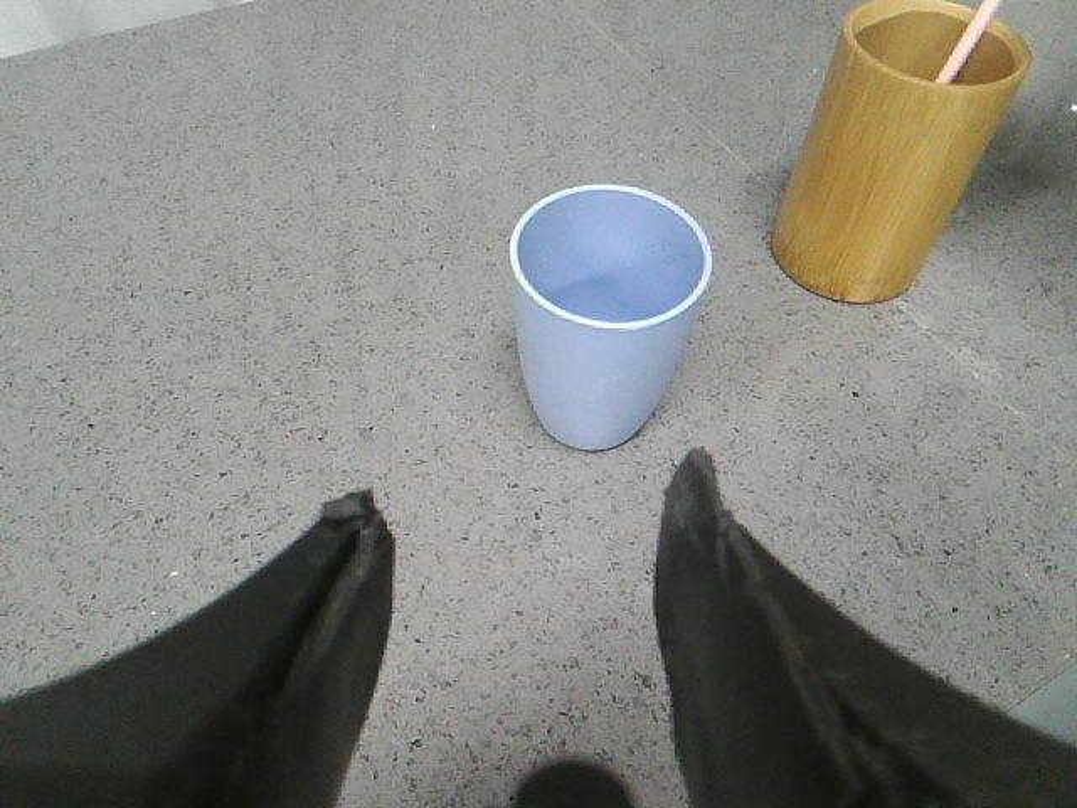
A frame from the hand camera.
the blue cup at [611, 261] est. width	6.9 cm
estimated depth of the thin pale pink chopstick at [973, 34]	38.5 cm
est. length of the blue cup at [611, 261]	11.4 cm
